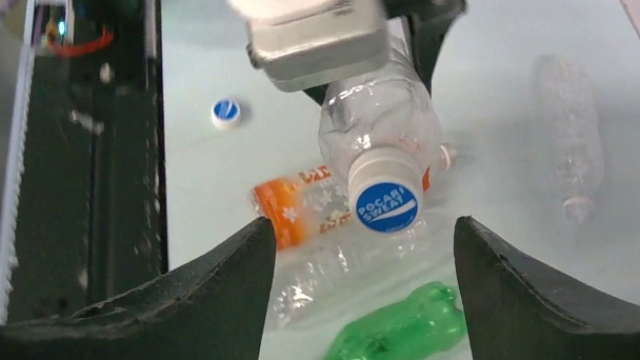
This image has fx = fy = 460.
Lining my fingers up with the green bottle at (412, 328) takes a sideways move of 4.2 cm to the right.
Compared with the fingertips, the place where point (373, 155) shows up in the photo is higher.
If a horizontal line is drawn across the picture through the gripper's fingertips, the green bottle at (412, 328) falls below it.
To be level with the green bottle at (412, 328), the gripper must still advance 6.3 cm.
